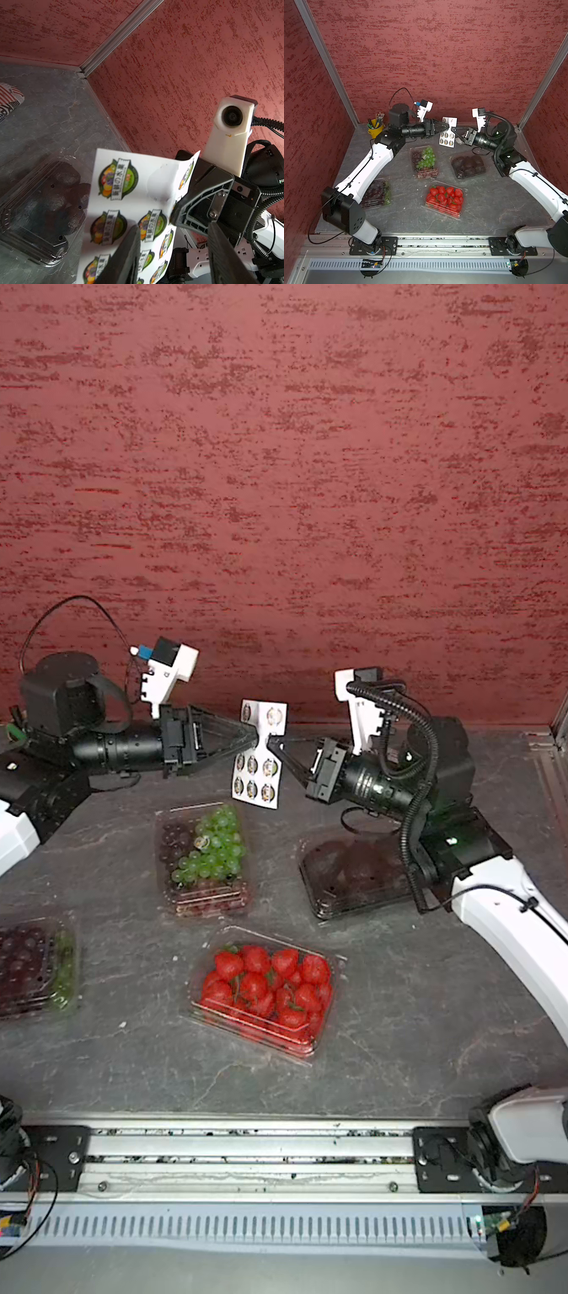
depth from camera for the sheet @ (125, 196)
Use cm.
8.9 centimetres
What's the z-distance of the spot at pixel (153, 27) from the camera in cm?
62.7 centimetres
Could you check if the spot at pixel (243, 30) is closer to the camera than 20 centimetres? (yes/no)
no
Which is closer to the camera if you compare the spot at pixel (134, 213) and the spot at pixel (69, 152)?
the spot at pixel (134, 213)
